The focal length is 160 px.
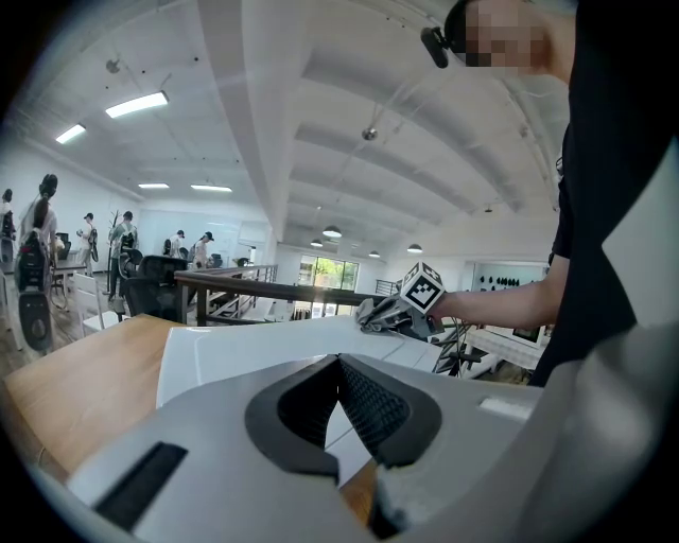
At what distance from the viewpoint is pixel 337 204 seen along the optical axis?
16.343 feet

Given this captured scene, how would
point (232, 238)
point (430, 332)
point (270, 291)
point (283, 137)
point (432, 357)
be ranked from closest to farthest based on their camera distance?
point (432, 357)
point (430, 332)
point (270, 291)
point (283, 137)
point (232, 238)

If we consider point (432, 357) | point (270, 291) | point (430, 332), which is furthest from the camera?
point (270, 291)

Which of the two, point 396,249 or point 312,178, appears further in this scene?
point 396,249

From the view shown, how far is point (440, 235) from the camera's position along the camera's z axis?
196.06 inches

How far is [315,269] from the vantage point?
558.4cm

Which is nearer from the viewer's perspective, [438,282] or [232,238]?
[438,282]

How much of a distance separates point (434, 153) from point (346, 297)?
3.334 meters

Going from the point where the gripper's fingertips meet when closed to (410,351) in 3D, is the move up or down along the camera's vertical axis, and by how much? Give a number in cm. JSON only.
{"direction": "down", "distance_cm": 10.9}

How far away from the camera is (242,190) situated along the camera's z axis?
4.188m

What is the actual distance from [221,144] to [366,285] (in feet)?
19.111

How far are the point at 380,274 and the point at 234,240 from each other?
5021 millimetres

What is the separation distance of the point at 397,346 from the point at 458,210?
568.8 cm

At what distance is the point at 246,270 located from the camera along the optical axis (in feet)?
6.999

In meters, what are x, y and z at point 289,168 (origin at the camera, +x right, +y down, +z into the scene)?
(-1.224, -2.545, 3.402)

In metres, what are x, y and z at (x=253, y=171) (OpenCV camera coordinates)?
(-1.029, -1.210, 1.590)

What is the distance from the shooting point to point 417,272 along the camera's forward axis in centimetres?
30.0

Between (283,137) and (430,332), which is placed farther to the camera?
(283,137)

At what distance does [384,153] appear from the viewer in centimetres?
275.7

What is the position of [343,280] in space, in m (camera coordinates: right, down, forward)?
(0.127, 0.278, 5.591)

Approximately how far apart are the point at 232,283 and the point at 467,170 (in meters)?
4.394

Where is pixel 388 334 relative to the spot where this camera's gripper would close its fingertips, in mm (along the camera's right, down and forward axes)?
(114, 100, 263)

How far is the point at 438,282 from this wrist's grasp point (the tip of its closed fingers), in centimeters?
25.9

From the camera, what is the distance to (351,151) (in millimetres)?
2801

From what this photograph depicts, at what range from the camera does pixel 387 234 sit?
5768 mm

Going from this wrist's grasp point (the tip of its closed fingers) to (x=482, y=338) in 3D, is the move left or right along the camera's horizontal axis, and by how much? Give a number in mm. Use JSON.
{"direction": "right", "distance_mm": 1447}

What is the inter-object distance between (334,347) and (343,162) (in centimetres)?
401.0
